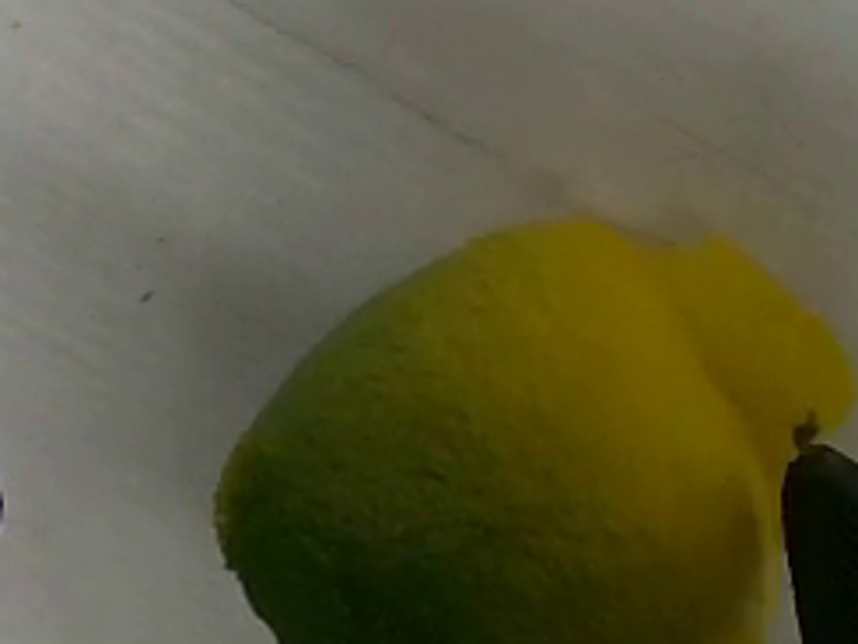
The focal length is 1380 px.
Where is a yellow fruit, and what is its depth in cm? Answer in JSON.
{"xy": [502, 505], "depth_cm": 13.4}
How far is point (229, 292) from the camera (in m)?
0.19
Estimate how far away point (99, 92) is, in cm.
17.8
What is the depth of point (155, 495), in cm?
20.3
